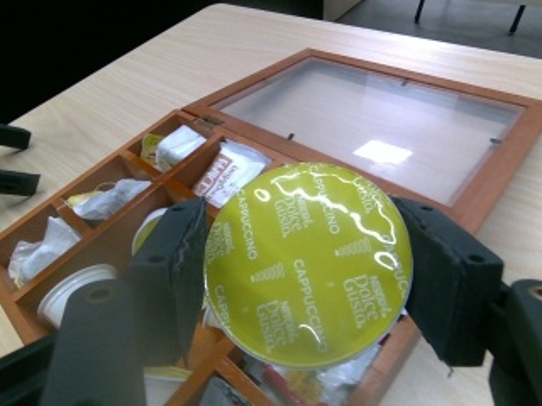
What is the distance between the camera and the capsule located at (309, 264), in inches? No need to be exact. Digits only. 3
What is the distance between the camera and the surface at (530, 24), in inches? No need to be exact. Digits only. 62
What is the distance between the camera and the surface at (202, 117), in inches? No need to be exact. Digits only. 13
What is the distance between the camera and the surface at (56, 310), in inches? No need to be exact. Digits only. 9
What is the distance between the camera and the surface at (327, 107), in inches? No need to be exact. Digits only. 15
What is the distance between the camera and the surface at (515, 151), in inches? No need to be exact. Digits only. 10
